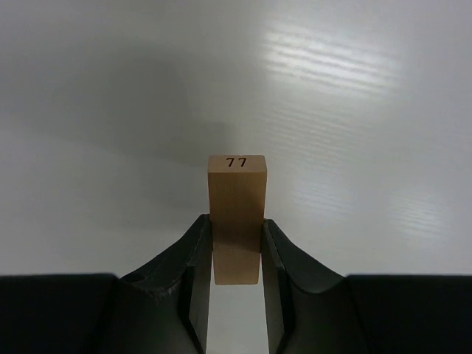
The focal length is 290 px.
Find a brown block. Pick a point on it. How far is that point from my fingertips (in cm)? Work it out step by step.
Where the fingertips would meet: pixel (235, 222), depth ≈ 14.9 cm
Brown block: pixel (237, 176), depth ≈ 11.4 cm
Forward = object depth − fingertip depth = 11.4 − 14.9 = -3.5 cm
Right of the fingertips ≈ 0.1 cm
Down from the fingertips ≈ -2.3 cm
Straight-line distance = √(forward² + right² + down²) = √((-3.5)² + 0.1² + (-2.3)²) = 4.2 cm
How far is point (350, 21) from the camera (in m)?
0.14
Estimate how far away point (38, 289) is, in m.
0.03
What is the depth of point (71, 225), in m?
0.19
